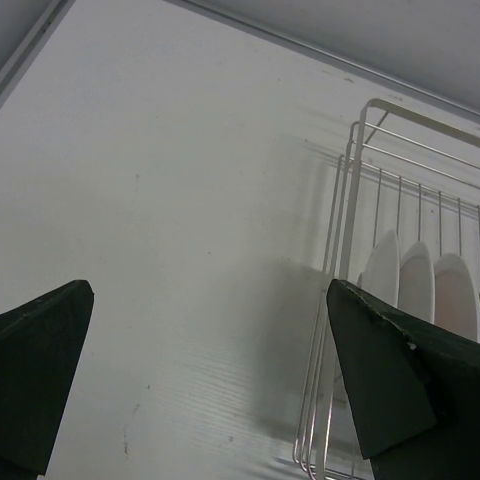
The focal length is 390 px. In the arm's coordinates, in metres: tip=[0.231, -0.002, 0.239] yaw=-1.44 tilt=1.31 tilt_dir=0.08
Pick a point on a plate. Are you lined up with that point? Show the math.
Plate: pixel (458, 315)
Going straight down, the gripper lands at: (163, 366)
Gap right in the picture ≈ 0.205 m
Gap up in the picture ≈ 0.022 m
Picture right, in the arm's axes = (cos(yaw), sin(yaw)) = (cos(-1.44), sin(-1.44)) = (0.130, -0.991)
Picture up, in the arm's axes = (-sin(yaw), cos(yaw)) = (0.991, 0.130)
Move = gap right × picture right + gap up × picture up = 0.205 × (0.130, -0.991) + 0.022 × (0.991, 0.130) = (0.048, -0.200) m
New position = tip + move = (0.231, -0.002) + (0.048, -0.200) = (0.279, -0.202) m
Length of the move = √(0.048² + (-0.200)²) = 0.206 m
Lined up (within 0.02 m)? 0.206 ≥ 0.02, so no
